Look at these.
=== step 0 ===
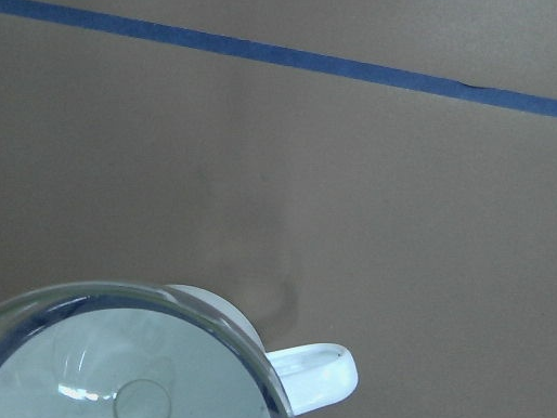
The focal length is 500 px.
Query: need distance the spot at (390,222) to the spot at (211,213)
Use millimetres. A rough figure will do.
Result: 94
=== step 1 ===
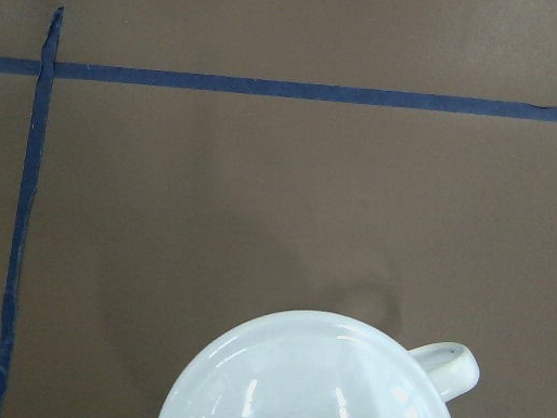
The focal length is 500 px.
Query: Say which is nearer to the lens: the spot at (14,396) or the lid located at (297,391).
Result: lid located at (297,391)
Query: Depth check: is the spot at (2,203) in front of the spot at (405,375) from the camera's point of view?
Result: no
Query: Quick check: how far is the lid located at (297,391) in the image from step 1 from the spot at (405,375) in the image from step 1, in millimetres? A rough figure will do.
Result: 41
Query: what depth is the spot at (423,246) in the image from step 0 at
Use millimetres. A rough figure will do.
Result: 266
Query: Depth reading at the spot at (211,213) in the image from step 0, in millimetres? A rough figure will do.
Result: 263
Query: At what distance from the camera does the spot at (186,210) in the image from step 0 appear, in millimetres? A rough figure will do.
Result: 262
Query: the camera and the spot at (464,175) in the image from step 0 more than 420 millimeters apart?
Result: no
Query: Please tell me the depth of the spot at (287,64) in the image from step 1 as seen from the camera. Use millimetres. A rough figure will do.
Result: 305
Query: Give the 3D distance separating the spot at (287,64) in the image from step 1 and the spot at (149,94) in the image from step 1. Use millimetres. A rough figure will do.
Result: 86
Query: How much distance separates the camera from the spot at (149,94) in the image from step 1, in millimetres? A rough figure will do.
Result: 304
